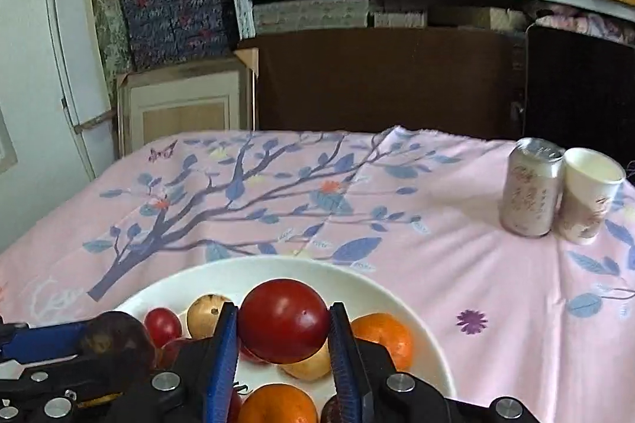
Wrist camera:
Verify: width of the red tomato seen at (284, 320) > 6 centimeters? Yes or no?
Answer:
No.
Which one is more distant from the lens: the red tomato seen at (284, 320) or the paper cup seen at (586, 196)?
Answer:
paper cup
